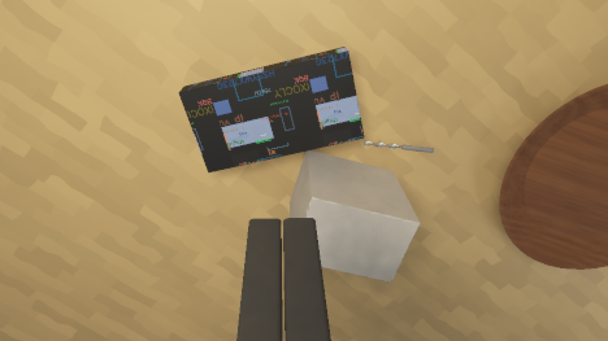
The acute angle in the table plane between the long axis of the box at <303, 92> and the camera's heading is 81°.
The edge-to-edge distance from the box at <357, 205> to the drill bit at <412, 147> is 16 mm.
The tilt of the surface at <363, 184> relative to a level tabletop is 90°.
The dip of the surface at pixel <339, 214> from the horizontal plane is 0°.
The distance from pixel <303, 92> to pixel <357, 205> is 86 mm.
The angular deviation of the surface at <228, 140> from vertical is 90°.
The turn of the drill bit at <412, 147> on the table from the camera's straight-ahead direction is 78°.
